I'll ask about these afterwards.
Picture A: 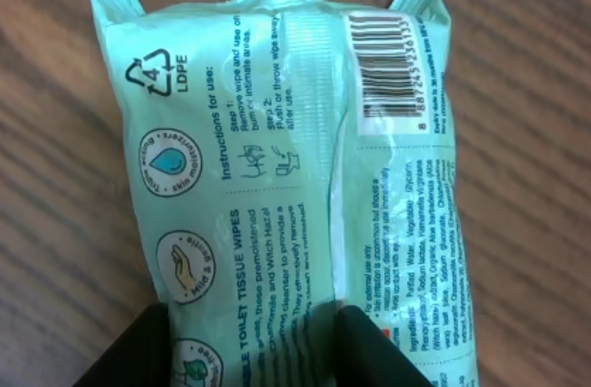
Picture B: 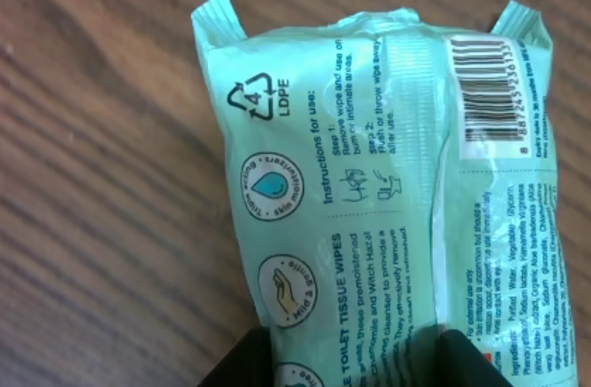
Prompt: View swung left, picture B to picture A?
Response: no

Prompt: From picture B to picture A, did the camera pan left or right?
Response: right

